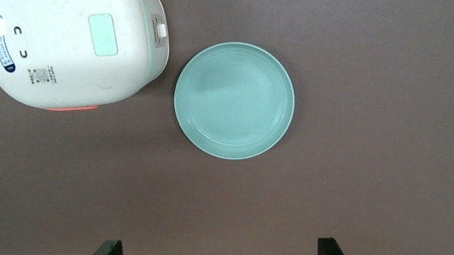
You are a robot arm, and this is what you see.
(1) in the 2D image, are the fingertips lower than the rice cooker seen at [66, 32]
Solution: yes
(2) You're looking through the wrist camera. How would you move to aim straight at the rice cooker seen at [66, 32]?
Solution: 0.185 m left / 0.124 m up
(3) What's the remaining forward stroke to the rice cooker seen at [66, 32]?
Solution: 0.217 m
